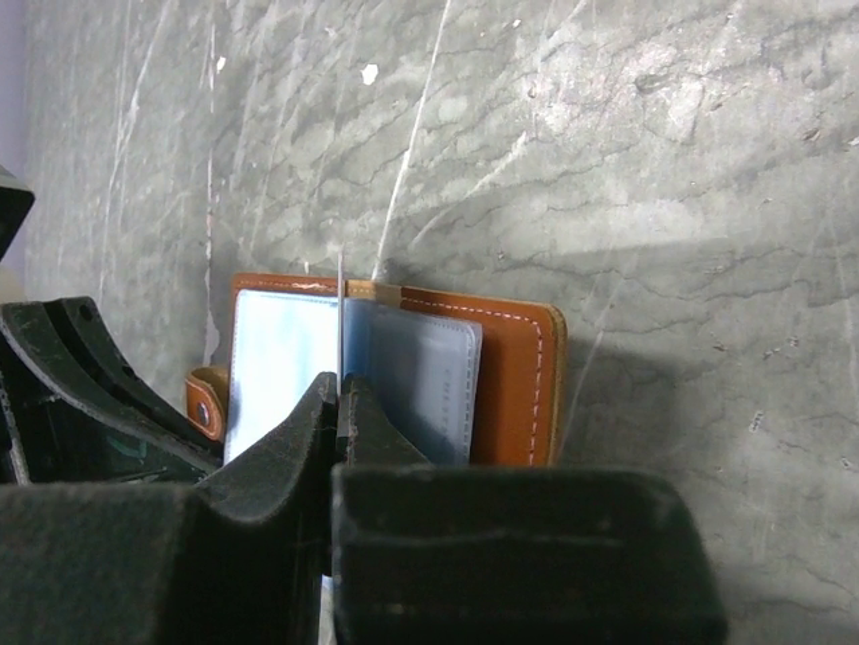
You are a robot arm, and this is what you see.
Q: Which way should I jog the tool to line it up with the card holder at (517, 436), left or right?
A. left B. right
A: B
